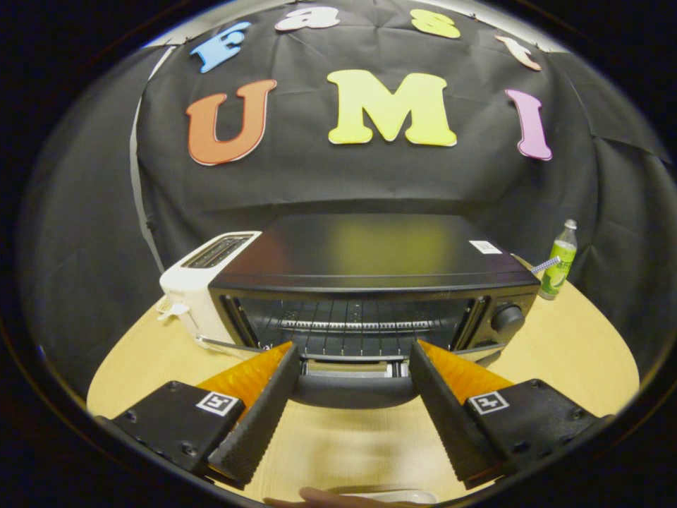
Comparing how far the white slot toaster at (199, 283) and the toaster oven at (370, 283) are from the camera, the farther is the white slot toaster.
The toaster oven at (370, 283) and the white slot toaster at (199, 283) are twenty centimetres apart.
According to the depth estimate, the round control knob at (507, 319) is sixteen centimetres from the camera.
